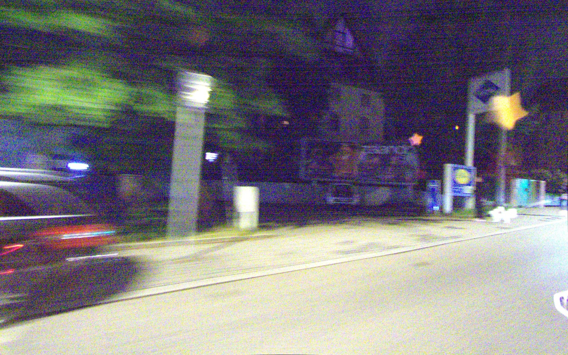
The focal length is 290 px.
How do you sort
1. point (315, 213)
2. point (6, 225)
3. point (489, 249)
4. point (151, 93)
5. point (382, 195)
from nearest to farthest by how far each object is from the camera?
1. point (6, 225)
2. point (151, 93)
3. point (489, 249)
4. point (315, 213)
5. point (382, 195)

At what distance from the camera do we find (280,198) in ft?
67.8

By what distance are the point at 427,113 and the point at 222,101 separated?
14340 mm

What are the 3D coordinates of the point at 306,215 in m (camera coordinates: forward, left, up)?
(12.29, -0.85, -1.44)

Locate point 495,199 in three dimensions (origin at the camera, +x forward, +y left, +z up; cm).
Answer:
(1523, -1092, -101)

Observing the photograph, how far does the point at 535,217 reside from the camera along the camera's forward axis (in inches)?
464

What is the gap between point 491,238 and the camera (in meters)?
7.73

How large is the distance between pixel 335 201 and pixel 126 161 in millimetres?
11617

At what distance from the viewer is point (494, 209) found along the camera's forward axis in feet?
41.5

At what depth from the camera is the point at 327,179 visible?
2113 centimetres

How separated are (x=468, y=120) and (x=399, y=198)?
7.79 meters

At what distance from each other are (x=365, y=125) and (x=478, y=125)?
1327 cm

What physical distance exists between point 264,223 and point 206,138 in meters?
3.13

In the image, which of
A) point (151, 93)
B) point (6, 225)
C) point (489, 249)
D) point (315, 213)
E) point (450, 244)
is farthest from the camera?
point (315, 213)

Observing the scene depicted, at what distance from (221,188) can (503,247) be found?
54.8 ft

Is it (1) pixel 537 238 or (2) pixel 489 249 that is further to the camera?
(1) pixel 537 238

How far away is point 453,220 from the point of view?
34.7 ft

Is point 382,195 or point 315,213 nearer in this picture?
point 315,213

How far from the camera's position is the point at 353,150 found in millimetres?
20160

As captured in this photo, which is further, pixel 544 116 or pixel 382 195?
pixel 544 116

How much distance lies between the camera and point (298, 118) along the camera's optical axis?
899 inches

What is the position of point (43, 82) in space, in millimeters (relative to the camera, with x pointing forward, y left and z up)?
(4213, 3506, 1353)

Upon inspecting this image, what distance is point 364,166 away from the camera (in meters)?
20.2
